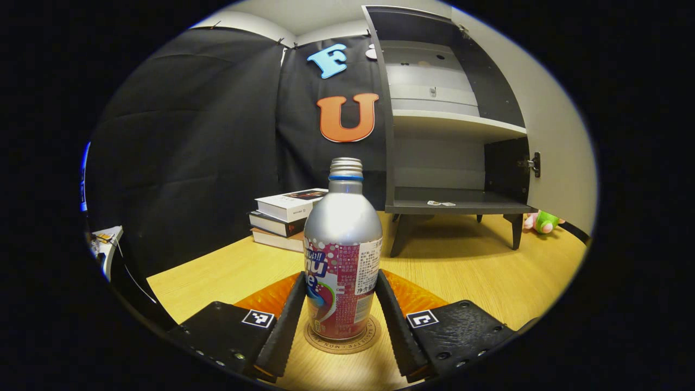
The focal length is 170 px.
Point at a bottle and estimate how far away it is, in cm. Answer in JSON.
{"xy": [343, 255], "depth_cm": 10.0}
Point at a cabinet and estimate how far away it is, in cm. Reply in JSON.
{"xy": [450, 125], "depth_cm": 29.7}
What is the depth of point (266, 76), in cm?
72.5
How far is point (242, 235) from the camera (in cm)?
74.8
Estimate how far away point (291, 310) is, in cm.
8.3
